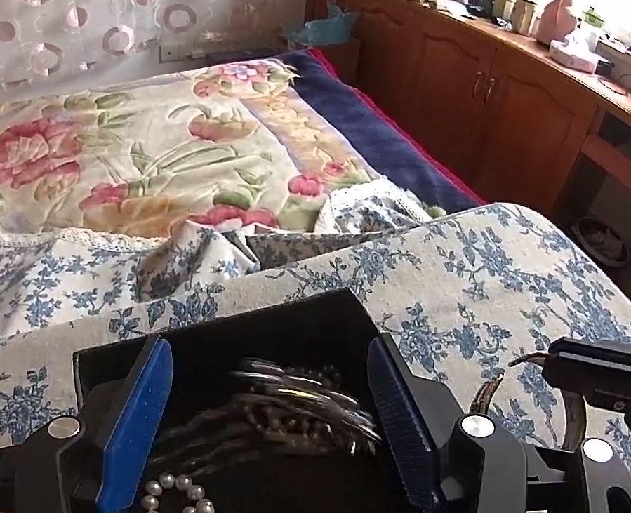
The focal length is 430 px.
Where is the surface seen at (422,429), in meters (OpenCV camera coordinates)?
(0.023, 0.036, 0.083)

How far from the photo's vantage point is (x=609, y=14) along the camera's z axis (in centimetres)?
118.1

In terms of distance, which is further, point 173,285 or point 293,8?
point 293,8

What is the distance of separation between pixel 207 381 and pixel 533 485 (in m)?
0.16

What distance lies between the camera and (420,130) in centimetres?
161.4

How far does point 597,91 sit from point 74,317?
1320mm

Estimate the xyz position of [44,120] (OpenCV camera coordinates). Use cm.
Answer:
(-67.8, -34.1, 89.3)

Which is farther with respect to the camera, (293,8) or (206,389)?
(293,8)

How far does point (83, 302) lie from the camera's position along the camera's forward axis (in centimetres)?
51.6

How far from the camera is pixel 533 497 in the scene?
0.222 ft

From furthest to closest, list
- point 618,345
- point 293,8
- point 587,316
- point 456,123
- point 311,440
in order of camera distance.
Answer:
point 293,8
point 456,123
point 587,316
point 311,440
point 618,345

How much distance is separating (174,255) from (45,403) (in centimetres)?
41.0

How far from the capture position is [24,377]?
0.19 metres

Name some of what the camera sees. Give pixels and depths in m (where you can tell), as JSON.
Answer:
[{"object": "black open box", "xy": [103, 361], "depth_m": 0.156}, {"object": "thin dark bangle", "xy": [489, 392]}]

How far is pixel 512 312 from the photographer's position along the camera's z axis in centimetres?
28.4

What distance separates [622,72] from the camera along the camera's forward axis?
44.58 inches

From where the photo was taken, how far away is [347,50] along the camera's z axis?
1674mm

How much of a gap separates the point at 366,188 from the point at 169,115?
0.52 meters
